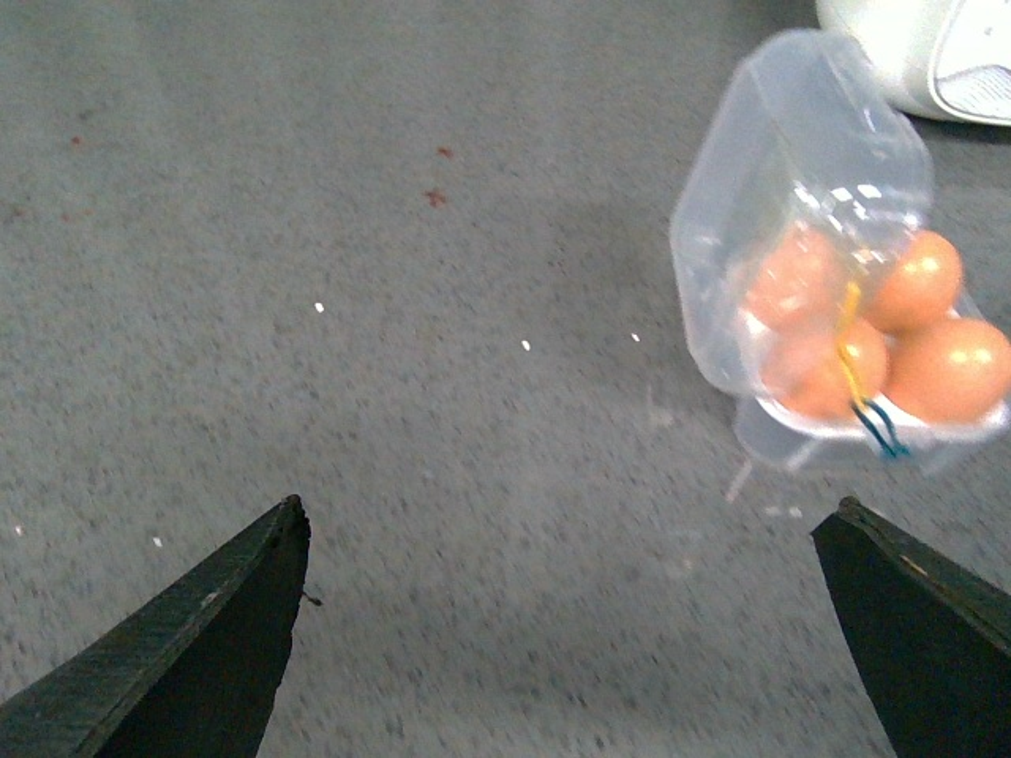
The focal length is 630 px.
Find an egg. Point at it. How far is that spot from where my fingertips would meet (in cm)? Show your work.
Where the fingertips would meet: at (559, 521), depth ≈ 10.2 cm
Egg: at (950, 378), depth ≈ 22.3 cm
Ahead = object depth - fingertip depth = 22.3 - 10.2 = 12.1 cm
Right of the fingertips ≈ 15.0 cm
Down from the fingertips ≈ -2.5 cm
Straight-line distance = √(ahead² + right² + down²) = √(12.1² + 15.0² + (-2.5)²) = 19.4 cm
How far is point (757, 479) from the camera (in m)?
0.255
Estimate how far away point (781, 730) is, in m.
0.199
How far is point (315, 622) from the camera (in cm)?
22.0
